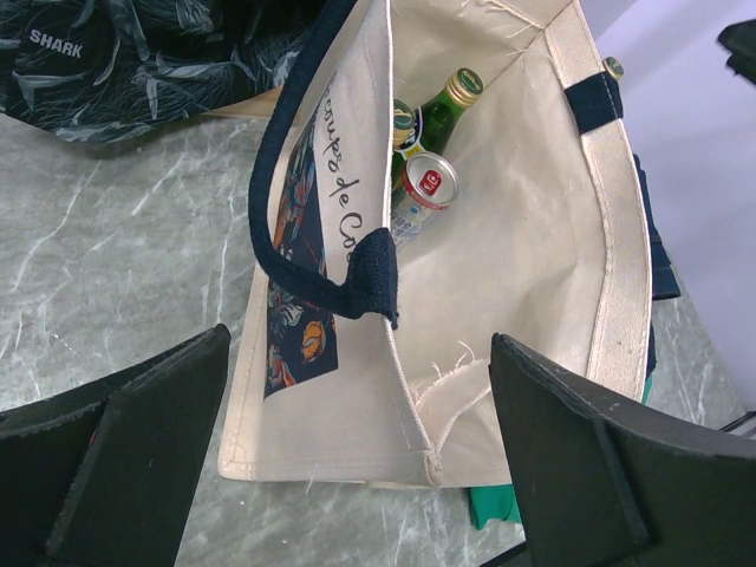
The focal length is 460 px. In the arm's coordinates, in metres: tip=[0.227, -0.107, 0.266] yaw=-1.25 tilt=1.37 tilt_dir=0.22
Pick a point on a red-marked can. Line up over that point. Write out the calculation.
Red-marked can: pixel (427, 188)
Going straight down, the gripper lands at: (216, 440)
Gap right in the image ≈ 0.110 m
Gap up in the image ≈ 0.186 m
Image right, in the arm's axes = (cos(yaw), sin(yaw)) = (cos(-1.25), sin(-1.25)) = (0.315, -0.949)
Image up, in the arm's axes = (-sin(yaw), cos(yaw)) = (0.949, 0.315)
Move = gap right * image right + gap up * image up = 0.110 * (0.315, -0.949) + 0.186 * (0.949, 0.315) = (0.211, -0.046) m
Target = tip + move = (0.227, -0.107) + (0.211, -0.046) = (0.438, -0.153) m
Distance to move = sqrt(0.211^2 + (-0.046)^2) = 0.216 m
Already lined up (within 0.02 m)? 0.216 >= 0.02, so no
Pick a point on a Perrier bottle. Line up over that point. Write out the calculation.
Perrier bottle: pixel (437, 117)
Going straight down, the gripper lands at: (216, 440)
Gap right in the image ≈ 0.110 m
Gap up in the image ≈ 0.247 m
Image right, in the arm's axes = (cos(yaw), sin(yaw)) = (cos(-1.25), sin(-1.25)) = (0.315, -0.949)
Image up, in the arm's axes = (-sin(yaw), cos(yaw)) = (0.949, 0.315)
Move = gap right * image right + gap up * image up = 0.110 * (0.315, -0.949) + 0.247 * (0.949, 0.315) = (0.269, -0.027) m
Target = tip + move = (0.227, -0.107) + (0.269, -0.027) = (0.496, -0.134) m
Distance to move = sqrt(0.269^2 + (-0.027)^2) = 0.270 m
Already lined up (within 0.02 m)? 0.270 >= 0.02, so no
